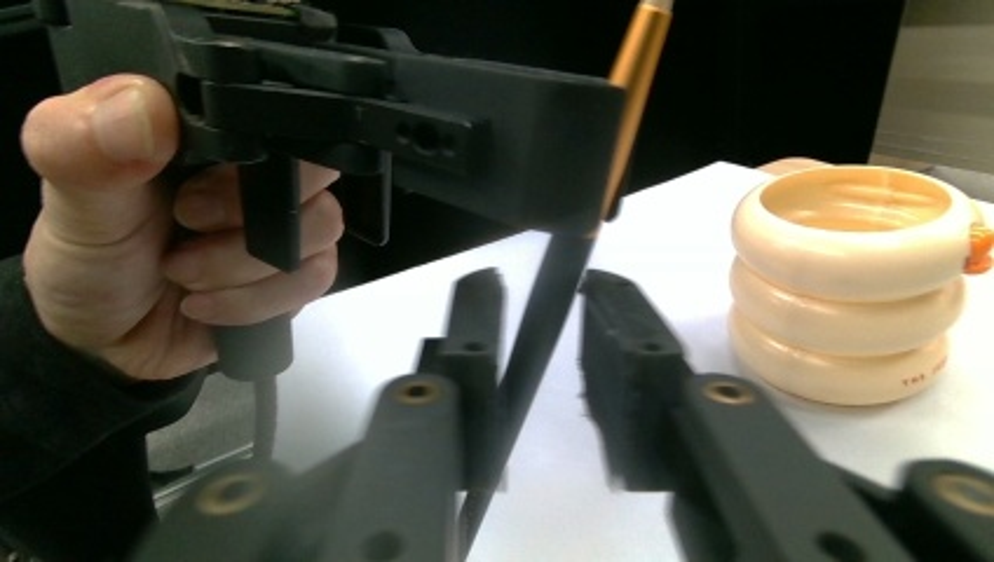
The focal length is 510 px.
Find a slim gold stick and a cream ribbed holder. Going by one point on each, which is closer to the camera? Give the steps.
Slim gold stick: at (634, 73), depth ≈ 7.6 cm
Cream ribbed holder: at (861, 240), depth ≈ 21.5 cm
Comparison: 7.6 < 21.5
Closer to the camera: slim gold stick
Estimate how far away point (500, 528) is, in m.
0.24
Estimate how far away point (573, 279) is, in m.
0.10
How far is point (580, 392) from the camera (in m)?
0.31
